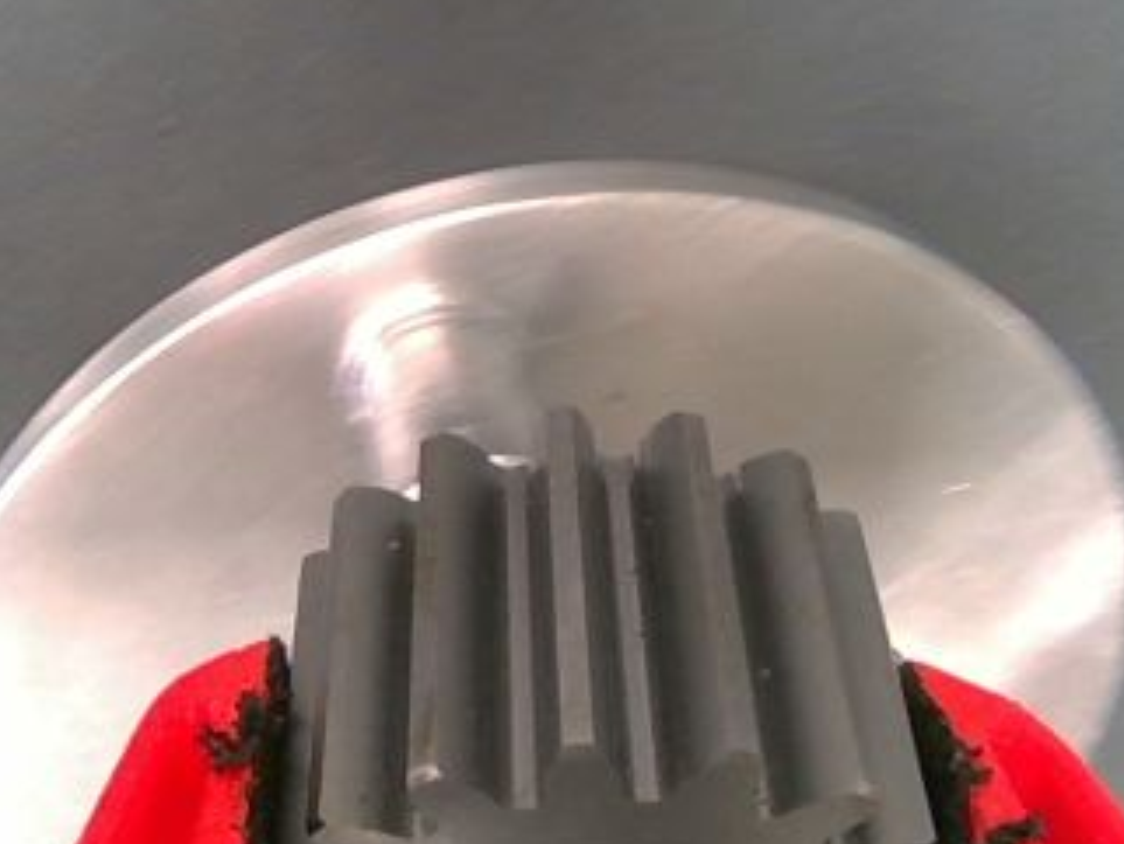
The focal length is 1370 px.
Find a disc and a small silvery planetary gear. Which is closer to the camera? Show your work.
Disc: at (138, 534), depth ≈ 12.7 cm
Small silvery planetary gear: at (604, 765), depth ≈ 7.6 cm
Compare the depths: 7.6 < 12.7
Closer to the camera: small silvery planetary gear
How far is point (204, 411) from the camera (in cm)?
12.2
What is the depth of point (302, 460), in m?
0.13
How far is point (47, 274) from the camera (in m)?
0.12
